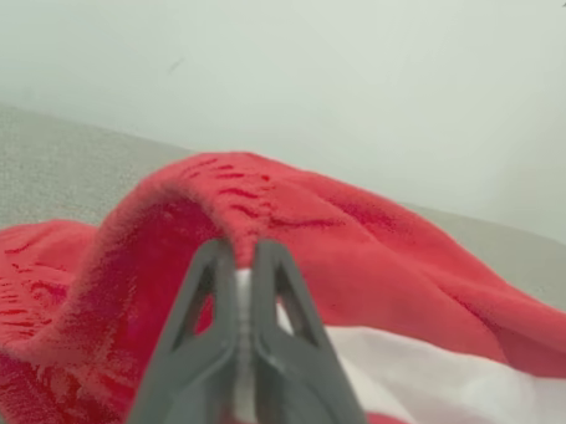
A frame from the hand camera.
The spot at pixel [528, 116] and the spot at pixel [111, 173]: which is further from the camera?
(1) the spot at pixel [528, 116]
(2) the spot at pixel [111, 173]
Answer:
(1) the spot at pixel [528, 116]
The spot at pixel [375, 6] and the spot at pixel [411, 119]: which is further from the camera?
(1) the spot at pixel [411, 119]
(2) the spot at pixel [375, 6]
Answer:
(1) the spot at pixel [411, 119]
The spot at pixel [320, 70] and the spot at pixel [70, 194]: which is further from the camera?
(1) the spot at pixel [320, 70]
(2) the spot at pixel [70, 194]
Answer:
(1) the spot at pixel [320, 70]
Work out how far the spot at pixel [477, 122] is from the camera's viewpoint.
(1) 0.414 m
(2) 0.755 m
Answer:
(2) 0.755 m
how far between the spot at pixel [320, 70] and the spot at pixel [70, 194]
(1) 0.104 m
(2) 0.200 m
(3) 0.384 m
(4) 0.736 m
Answer:
(3) 0.384 m
